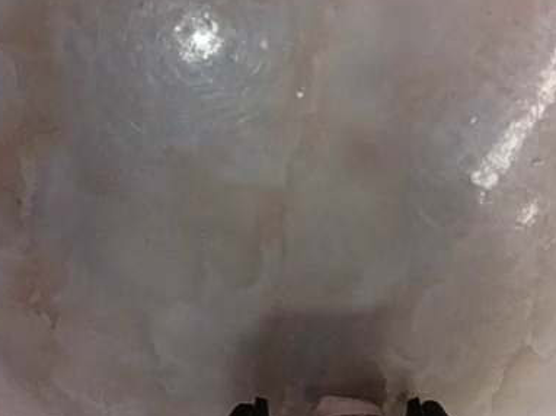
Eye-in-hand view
So how far away from us is the point at (x=290, y=336) in this picture (inches)? No need to be exact. -> 4 in
Tell me the distance from the camera to the point at (x=489, y=259). Answer in inches. No need to be exact. -> 3 in
Along the viewing direction, how far away is the point at (x=517, y=361) (inches)? No need to be exact. -> 4 in
Range to the point at (x=10, y=406) (inches)? No need to be exact. -> 5 in
